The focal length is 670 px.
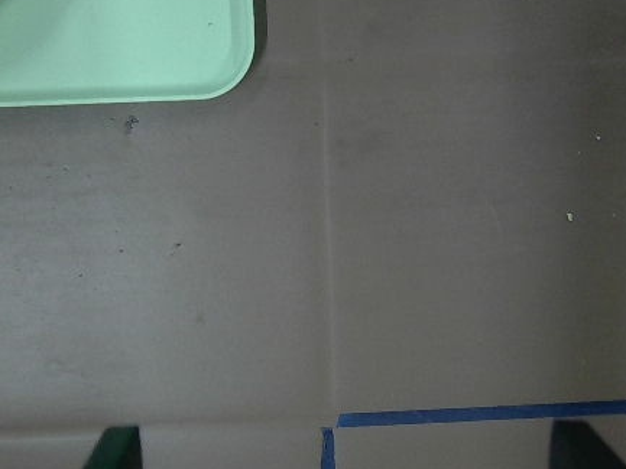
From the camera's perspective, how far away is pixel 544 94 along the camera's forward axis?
16.59 inches

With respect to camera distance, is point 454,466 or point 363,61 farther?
point 454,466

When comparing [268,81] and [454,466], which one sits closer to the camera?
[268,81]

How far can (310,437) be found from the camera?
47.3 centimetres

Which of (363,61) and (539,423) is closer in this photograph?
(363,61)

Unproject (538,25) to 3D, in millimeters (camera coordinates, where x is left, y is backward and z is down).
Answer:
(-138, -410, -129)

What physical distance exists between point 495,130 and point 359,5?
0.116 metres

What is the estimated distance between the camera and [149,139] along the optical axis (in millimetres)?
415

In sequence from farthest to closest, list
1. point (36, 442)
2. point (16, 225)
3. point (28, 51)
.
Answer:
point (36, 442)
point (16, 225)
point (28, 51)

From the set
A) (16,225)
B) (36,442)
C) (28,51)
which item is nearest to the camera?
(28,51)

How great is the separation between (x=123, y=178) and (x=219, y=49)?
3.98 inches

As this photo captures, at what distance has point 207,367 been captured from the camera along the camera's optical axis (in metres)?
0.456

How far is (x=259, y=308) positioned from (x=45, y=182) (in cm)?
15.9

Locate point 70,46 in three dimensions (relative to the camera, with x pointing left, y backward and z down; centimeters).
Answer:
(14.8, -39.8, -11.4)

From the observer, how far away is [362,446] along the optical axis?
0.477 meters

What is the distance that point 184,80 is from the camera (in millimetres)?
407

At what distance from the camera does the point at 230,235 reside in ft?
1.424

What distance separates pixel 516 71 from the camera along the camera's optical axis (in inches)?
16.41

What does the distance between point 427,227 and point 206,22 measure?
0.625 ft

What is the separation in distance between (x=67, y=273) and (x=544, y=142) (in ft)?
1.045

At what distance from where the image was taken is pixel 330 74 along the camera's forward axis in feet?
1.350

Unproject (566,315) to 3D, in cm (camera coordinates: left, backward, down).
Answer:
(-17.0, -46.0, 5.4)

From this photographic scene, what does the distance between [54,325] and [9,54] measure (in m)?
0.177
